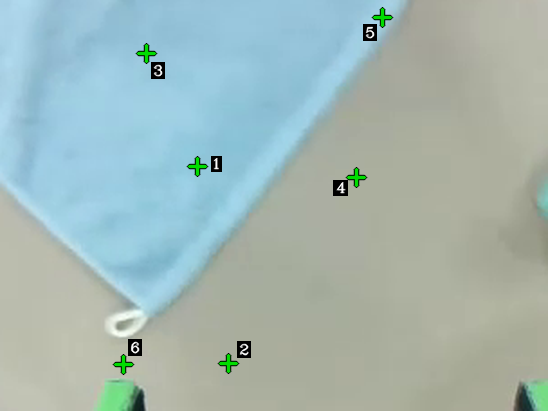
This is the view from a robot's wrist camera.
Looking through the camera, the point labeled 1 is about 20.7 inches away.
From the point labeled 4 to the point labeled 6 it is 9.5 inches.
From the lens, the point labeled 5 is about 21.3 inches away.
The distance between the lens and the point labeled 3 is 21.3 inches.
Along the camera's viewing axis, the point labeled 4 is 20.6 inches out.
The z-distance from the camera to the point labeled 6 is 20.0 inches.
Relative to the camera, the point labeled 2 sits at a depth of 19.9 inches.
